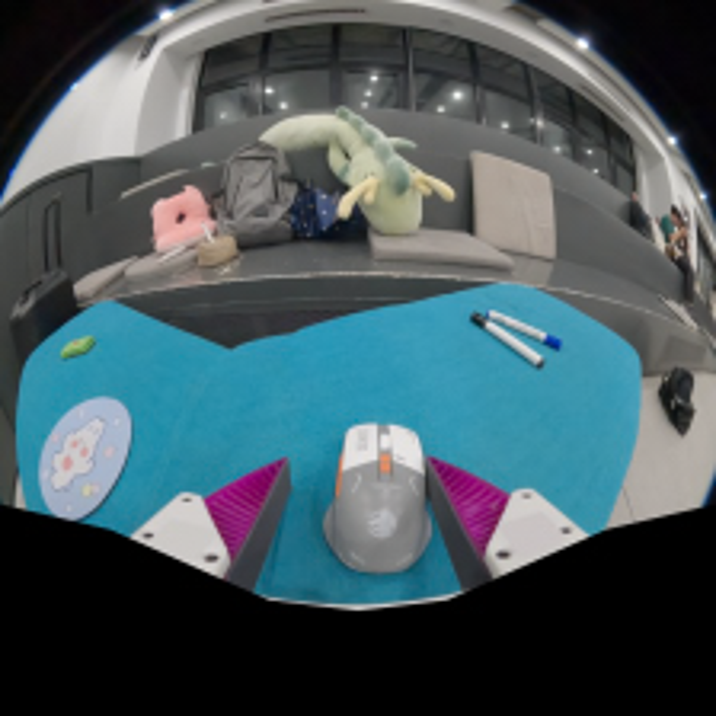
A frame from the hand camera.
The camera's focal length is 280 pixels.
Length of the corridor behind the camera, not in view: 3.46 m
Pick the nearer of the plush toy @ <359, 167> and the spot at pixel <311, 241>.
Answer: plush toy @ <359, 167>
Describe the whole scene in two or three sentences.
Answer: A two-fingered gripper with magenta pads is around a grey and white computer mouse on a blue-teal surface, with two markers, a round cartoon-print pad and a small green object also on it. Behind is a dark bench seat holding a grey backpack, a green dragon-like plush, a pink item and some cushions. Dark windows with light reflections run along the back wall.
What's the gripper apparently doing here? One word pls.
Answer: Grasping
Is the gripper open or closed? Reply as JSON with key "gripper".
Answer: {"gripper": "open"}
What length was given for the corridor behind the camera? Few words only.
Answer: 3.46 m
